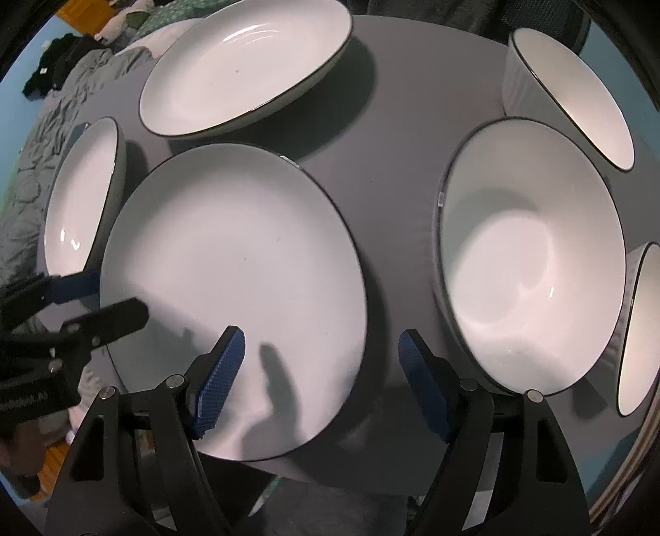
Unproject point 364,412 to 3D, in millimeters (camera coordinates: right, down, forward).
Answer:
(22, 75, 117)

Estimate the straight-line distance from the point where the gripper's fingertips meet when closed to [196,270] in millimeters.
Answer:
81

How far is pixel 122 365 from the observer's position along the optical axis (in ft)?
0.423

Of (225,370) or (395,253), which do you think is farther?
(395,253)

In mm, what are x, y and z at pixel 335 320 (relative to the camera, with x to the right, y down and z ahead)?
(6, 23, 111)

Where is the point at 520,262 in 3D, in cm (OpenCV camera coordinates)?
(10.6, -0.3, 10.6)

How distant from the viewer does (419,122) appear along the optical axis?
121mm

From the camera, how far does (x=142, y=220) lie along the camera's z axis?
0.122 metres

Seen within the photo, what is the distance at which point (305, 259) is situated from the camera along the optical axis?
0.118 meters

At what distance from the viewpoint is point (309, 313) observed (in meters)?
0.119

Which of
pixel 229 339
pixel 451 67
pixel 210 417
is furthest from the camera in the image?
pixel 451 67

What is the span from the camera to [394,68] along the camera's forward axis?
12.5 cm

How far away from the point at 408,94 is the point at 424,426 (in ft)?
0.634

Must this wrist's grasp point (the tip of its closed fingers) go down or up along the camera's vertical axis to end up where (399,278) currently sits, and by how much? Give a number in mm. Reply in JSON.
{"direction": "up", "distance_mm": 32}

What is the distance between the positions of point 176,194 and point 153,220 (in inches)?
0.93

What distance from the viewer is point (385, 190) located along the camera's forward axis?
12.3cm

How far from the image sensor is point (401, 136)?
123mm

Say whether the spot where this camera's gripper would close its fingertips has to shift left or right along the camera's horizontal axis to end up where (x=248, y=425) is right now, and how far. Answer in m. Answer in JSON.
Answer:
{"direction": "left", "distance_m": 0.041}

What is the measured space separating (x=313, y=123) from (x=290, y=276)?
0.089 meters

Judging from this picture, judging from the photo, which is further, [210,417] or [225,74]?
[225,74]

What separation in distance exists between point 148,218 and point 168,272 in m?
0.035

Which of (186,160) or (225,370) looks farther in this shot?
(186,160)

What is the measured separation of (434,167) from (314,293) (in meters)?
0.092

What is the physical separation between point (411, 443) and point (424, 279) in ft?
0.301

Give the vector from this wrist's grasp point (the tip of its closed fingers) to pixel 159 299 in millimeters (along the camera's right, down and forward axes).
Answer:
(-102, -17, 6)

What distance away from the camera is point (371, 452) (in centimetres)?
11.3

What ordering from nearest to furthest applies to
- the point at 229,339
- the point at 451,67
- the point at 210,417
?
the point at 210,417 → the point at 229,339 → the point at 451,67
